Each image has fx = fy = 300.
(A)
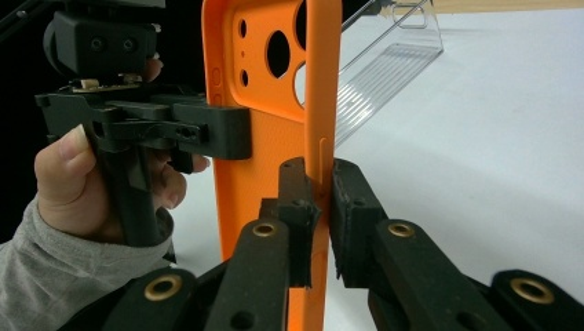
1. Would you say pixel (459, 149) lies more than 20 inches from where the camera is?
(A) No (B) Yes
(A) No
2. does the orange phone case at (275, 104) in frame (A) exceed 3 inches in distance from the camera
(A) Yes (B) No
(A) Yes
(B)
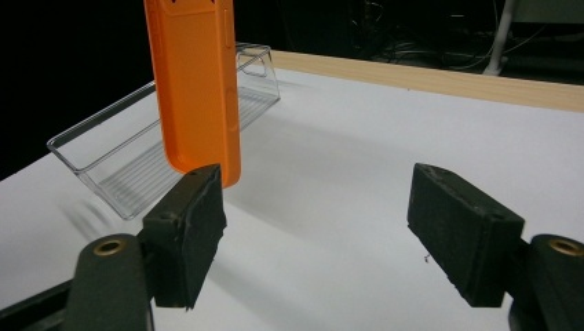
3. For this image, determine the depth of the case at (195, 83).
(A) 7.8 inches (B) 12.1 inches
(A) 7.8 inches
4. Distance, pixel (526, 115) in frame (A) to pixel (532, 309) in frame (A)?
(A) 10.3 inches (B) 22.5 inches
(A) 10.3 inches
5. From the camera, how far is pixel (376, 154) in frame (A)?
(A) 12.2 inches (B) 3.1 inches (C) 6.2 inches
(A) 12.2 inches
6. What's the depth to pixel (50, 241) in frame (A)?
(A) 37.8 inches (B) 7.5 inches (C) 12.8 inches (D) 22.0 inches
(B) 7.5 inches
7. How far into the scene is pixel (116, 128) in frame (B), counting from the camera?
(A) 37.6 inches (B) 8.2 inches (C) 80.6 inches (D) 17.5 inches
(D) 17.5 inches
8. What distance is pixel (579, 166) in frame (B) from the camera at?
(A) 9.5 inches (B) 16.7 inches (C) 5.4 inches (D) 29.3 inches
(A) 9.5 inches
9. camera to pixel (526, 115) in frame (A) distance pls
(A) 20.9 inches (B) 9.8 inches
(B) 9.8 inches
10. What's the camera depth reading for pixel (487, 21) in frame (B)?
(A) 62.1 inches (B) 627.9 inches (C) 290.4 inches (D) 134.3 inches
(A) 62.1 inches
